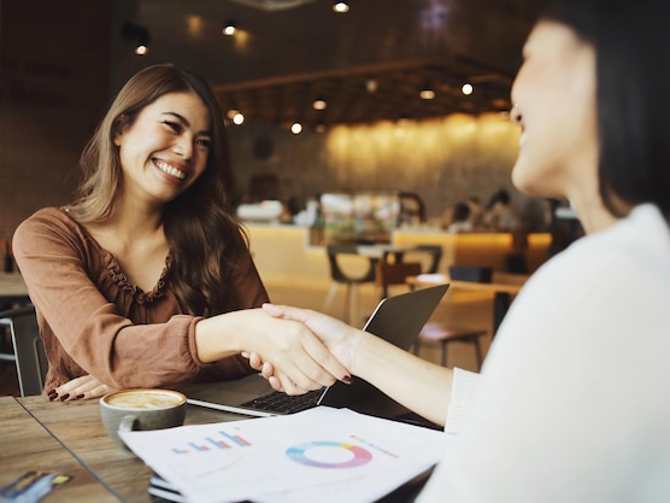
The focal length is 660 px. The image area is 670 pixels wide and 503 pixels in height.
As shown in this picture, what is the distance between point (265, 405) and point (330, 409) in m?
0.19

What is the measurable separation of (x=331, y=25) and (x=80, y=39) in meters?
3.38

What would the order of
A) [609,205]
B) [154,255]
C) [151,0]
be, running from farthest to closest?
[151,0]
[154,255]
[609,205]

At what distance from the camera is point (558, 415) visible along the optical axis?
529 mm

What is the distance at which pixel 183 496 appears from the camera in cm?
77

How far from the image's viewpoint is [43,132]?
906cm

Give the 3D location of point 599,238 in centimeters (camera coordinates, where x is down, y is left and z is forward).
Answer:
(-1, -23, 58)

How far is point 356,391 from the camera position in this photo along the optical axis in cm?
125

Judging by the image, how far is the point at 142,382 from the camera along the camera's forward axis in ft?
4.17

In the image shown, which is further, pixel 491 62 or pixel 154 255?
pixel 491 62

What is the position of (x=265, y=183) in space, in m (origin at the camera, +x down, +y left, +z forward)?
(-1.85, 1.90, 18.15)

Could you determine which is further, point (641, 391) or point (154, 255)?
point (154, 255)

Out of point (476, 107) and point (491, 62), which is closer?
point (491, 62)

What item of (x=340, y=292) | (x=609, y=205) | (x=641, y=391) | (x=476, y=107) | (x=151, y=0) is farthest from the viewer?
(x=476, y=107)

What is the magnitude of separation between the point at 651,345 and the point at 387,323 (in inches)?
30.0

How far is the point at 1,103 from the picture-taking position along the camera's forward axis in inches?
338

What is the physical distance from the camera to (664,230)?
1.90ft

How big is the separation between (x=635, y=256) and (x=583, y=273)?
0.04 meters

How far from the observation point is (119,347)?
4.13ft

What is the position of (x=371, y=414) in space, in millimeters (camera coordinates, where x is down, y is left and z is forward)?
(308, -70, 1251)

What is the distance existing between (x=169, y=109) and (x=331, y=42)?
818 cm

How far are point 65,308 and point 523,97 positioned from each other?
1.05 m

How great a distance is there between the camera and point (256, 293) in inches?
76.8
